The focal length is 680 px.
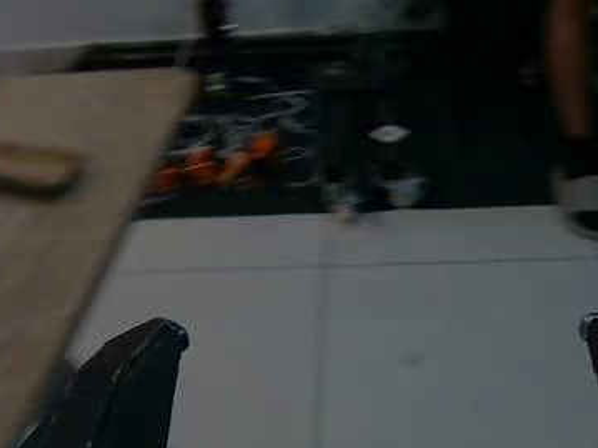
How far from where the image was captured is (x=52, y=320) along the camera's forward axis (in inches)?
11.48

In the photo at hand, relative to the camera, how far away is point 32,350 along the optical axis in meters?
0.279

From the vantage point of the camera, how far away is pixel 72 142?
0.404 metres

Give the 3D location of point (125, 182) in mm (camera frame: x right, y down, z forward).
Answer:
(-90, -22, 366)

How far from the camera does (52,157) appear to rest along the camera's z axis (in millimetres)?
385

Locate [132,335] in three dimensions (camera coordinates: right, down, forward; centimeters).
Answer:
(-2.3, 1.6, 9.8)

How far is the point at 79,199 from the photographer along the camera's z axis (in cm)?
36.0

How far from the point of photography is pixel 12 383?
265 millimetres

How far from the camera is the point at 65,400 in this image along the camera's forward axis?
8.2cm

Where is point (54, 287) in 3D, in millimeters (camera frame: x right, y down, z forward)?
(-107, 28, 308)

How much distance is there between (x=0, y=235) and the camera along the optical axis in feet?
1.120

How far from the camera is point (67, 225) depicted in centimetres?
34.3
